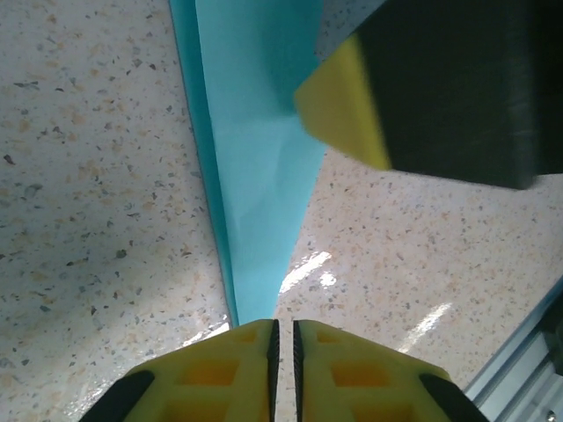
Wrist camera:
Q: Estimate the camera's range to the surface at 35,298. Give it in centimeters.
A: About 12.0 cm.
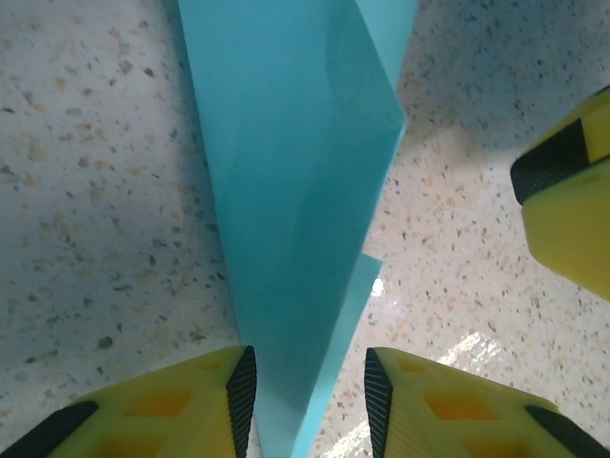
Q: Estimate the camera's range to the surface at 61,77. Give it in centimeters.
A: About 9.0 cm.
